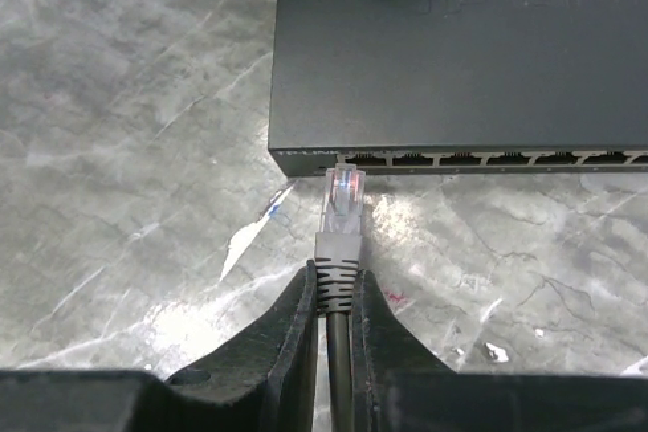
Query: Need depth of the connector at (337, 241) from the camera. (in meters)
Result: ~0.147 m
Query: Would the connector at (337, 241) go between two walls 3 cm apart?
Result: Yes
